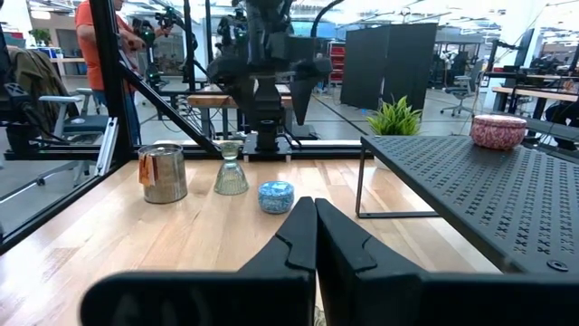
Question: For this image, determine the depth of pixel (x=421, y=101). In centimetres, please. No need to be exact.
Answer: 426 cm

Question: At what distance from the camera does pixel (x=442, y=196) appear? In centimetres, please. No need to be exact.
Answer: 26 cm

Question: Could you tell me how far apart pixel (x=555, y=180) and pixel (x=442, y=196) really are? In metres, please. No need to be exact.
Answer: 0.14 m

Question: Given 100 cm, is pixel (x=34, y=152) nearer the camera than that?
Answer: Yes

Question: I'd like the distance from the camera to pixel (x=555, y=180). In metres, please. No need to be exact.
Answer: 0.30 m

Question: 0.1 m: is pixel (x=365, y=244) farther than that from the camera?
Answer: No

